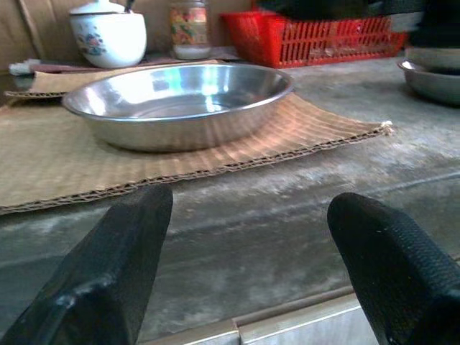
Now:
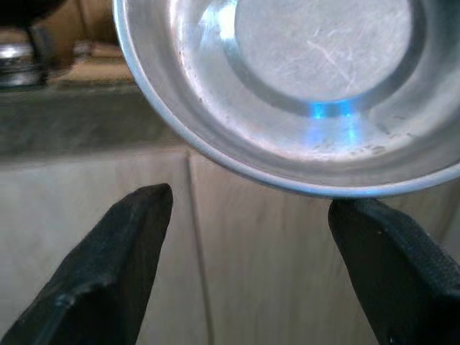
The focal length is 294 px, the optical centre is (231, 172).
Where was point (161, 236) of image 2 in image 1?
on the gripper
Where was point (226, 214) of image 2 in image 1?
out of view
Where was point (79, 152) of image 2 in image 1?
out of view
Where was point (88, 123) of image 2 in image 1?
out of view
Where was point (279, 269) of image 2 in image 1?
out of view
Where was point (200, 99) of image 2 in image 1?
out of view
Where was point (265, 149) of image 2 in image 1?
out of view
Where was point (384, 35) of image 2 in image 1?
out of view
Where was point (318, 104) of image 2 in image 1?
out of view
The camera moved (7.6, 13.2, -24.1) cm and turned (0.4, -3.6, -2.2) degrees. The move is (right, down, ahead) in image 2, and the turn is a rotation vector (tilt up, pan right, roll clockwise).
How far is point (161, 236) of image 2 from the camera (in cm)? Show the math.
In image 1: it moves with the camera, so can't triangulate
Estimated depth ≈ 9.3 cm
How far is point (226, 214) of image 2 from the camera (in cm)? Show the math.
In image 1: out of view, so can't triangulate
Estimated depth ≈ 48.5 cm
